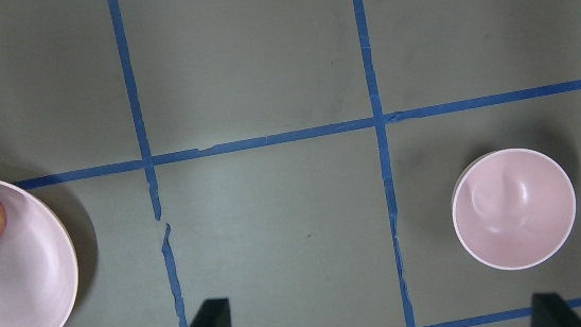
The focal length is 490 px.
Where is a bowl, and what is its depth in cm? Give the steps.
Pixel: (514, 196)
Endpoints: (452, 209), (575, 209)
Apparent size = 575 - 452 = 123 px
Actual size ≈ 11.9 cm
Distance = focal length * actual size / apparent size = 490 * 11.9 / 123 = 47.4 cm
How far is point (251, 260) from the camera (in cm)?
52.9
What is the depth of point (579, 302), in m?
0.546
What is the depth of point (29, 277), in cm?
52.0
